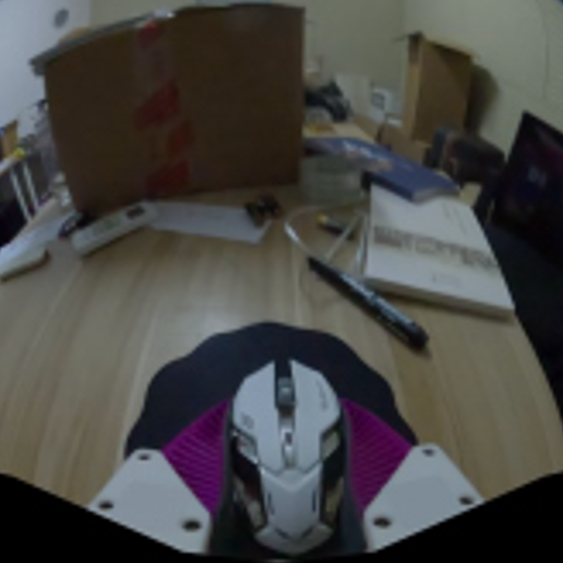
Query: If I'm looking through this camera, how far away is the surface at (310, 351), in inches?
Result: ~9.2 in
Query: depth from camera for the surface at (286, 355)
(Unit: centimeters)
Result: ~23.2 cm
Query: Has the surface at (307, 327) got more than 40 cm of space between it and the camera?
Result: no
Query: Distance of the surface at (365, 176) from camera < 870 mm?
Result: yes
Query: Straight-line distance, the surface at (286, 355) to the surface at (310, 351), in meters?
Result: ~0.019 m
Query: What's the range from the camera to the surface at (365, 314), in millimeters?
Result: ~269 mm
